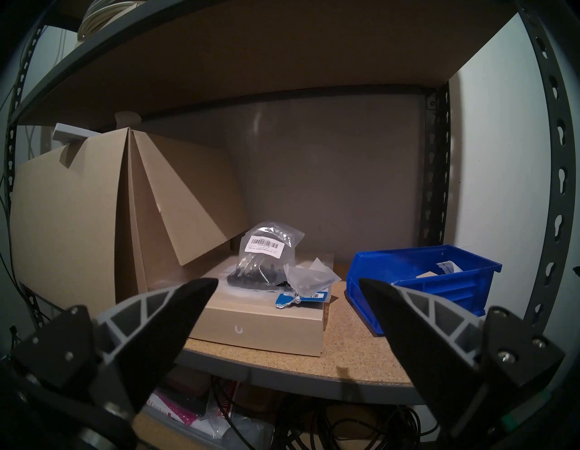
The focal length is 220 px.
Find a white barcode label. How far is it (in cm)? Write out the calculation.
Position in the image: (258, 244)
Endpoints: (247, 242), (282, 250)
Span in pixels = sqrt((282 - 247)**2 + (250 - 242)**2) = 36 px
True span ~ 5.0 cm
Distance = focal length * true span / span in pixels = 220 * 5.0 / 36 = 30.6 cm
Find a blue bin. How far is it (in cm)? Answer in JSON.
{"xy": [397, 267], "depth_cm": 33.4}
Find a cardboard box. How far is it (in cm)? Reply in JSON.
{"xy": [115, 211], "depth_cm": 23.4}
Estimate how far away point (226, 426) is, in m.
0.38
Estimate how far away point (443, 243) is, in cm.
44.8
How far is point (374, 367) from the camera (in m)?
0.20
